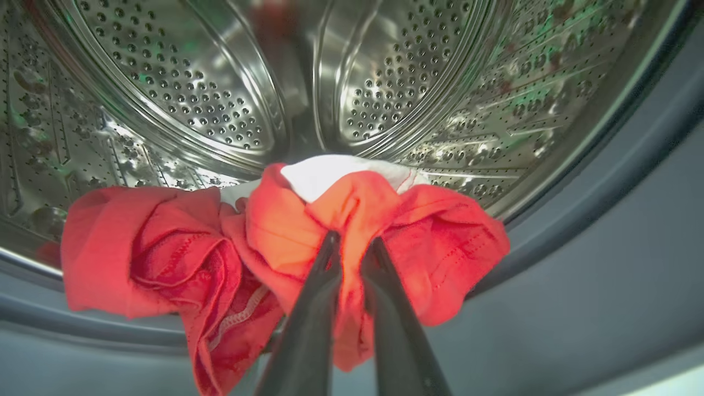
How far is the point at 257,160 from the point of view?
1.391 feet

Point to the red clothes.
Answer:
(275,236)
